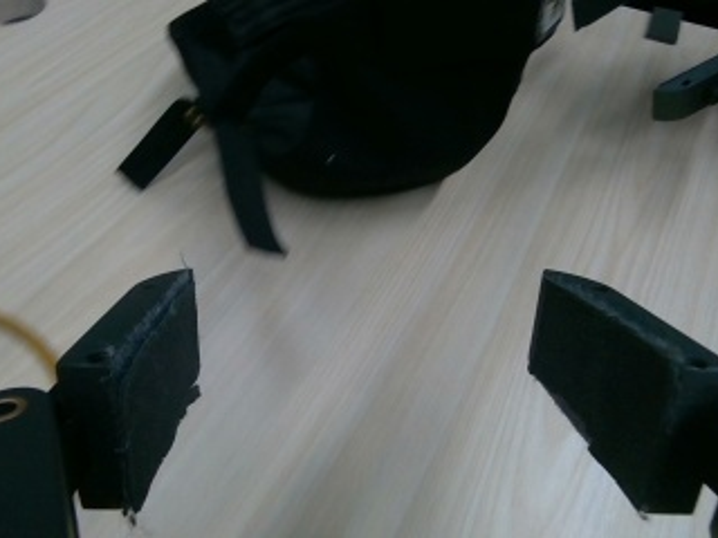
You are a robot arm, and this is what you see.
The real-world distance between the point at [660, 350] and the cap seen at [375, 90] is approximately 15.0 centimetres.
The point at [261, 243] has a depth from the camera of 18.2 centimetres.
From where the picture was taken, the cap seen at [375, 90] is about 19.3 centimetres away.
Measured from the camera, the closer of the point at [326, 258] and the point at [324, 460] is the point at [324, 460].
